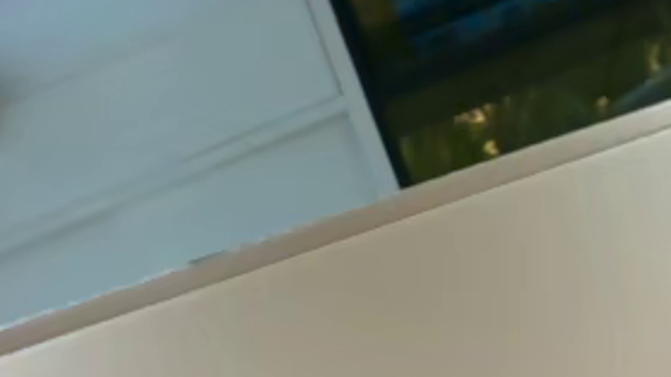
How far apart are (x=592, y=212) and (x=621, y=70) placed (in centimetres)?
184.7

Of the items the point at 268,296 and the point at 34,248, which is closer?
the point at 268,296

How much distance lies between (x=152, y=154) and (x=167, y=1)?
553mm

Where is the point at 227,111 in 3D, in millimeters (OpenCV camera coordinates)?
(-370, -272, 2770)

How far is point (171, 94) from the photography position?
2.83m

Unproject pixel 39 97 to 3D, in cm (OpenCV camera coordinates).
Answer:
(-106.9, -33.8, 293.7)

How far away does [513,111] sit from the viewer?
2.59 m

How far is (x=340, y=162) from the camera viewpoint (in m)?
2.65

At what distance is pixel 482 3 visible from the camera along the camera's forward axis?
2677mm

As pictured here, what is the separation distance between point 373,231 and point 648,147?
0.33 meters

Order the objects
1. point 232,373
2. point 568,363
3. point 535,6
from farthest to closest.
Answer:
point 535,6
point 232,373
point 568,363

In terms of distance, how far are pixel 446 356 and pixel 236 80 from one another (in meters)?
2.06

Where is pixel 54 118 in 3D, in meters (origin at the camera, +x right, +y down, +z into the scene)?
(-1.007, -0.257, 2.910)

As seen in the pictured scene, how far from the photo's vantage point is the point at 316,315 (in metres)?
0.90

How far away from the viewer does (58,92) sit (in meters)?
2.92

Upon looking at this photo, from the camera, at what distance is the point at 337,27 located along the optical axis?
9.013ft

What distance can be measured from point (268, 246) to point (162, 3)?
209.1 cm

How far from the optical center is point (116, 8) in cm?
277.2

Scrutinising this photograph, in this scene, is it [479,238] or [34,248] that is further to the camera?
[34,248]

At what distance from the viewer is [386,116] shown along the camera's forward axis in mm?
2677

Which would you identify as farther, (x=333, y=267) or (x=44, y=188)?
(x=44, y=188)

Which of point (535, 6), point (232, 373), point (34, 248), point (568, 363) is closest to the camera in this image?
point (568, 363)

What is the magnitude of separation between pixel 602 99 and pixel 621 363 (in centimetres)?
187.5
